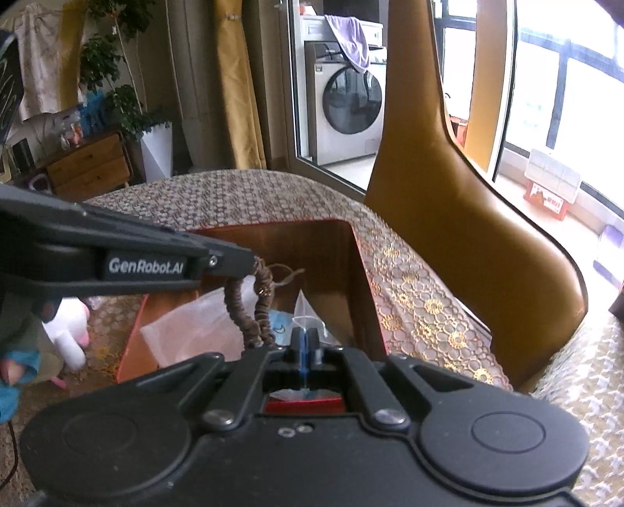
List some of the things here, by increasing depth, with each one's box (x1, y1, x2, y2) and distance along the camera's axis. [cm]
1. white plush toy: [43, 298, 89, 371], 20.0 cm
2. clear plastic bag: [141, 276, 258, 367], 21.0 cm
3. brown open box: [117, 220, 386, 382], 29.2 cm
4. brown leather chair: [365, 0, 588, 388], 42.7 cm
5. wooden drawer cabinet: [46, 133, 130, 201], 127.3 cm
6. purple towel: [325, 15, 370, 74], 128.9 cm
7. yellow curtain: [214, 0, 266, 169], 135.1 cm
8. white planter: [140, 124, 173, 183], 143.8 cm
9. white washing machine: [305, 42, 387, 165], 158.7 cm

